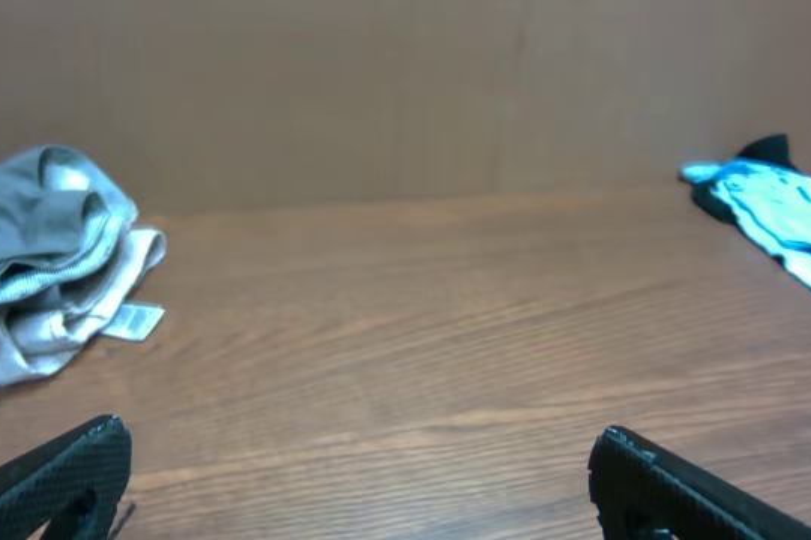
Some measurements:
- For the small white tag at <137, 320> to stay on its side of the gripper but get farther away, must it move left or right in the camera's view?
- left
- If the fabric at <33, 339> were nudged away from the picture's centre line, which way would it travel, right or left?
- left
